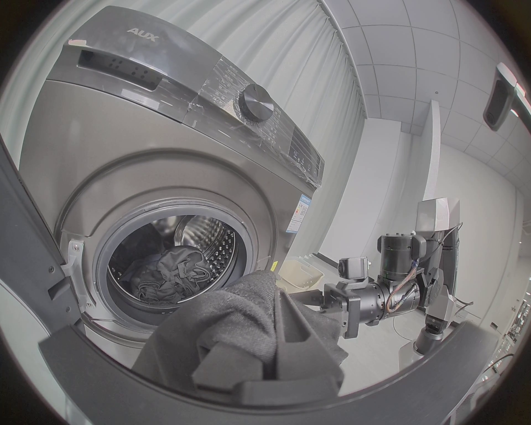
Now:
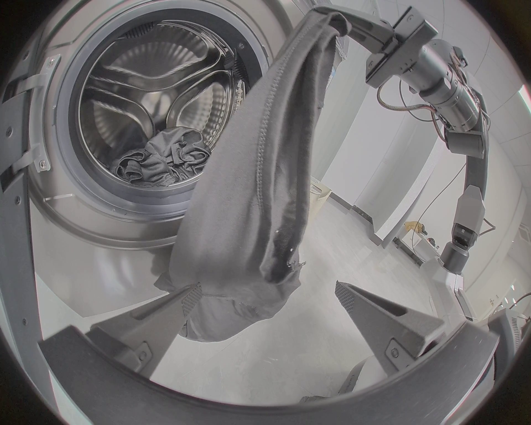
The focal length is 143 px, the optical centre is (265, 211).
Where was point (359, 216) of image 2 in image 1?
hidden
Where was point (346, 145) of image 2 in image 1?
[341, 213]
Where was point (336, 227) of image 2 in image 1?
hidden
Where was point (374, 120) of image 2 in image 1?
[364, 185]
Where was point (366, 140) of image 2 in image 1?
[359, 205]
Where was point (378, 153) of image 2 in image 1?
[371, 216]
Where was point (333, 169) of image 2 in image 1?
[330, 237]
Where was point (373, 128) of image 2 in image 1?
[363, 193]
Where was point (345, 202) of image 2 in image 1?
hidden
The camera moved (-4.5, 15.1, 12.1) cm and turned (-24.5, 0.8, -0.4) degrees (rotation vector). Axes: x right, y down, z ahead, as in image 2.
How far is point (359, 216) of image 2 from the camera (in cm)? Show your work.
In image 1: hidden, so can't triangulate
Depth: about 220.7 cm
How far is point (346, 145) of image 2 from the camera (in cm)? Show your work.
In image 1: (341, 213)
Lens distortion: too large to triangulate
Depth: about 201.1 cm
